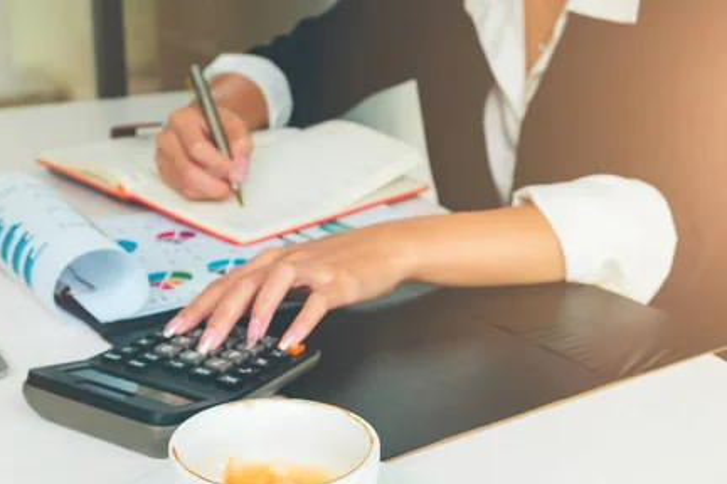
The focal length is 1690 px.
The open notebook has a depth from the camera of 123 cm.
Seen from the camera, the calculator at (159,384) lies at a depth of 86 cm.
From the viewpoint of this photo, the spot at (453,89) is 135 cm away.
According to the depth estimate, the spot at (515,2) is 130 cm from the camera.
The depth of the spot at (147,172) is 127 cm.
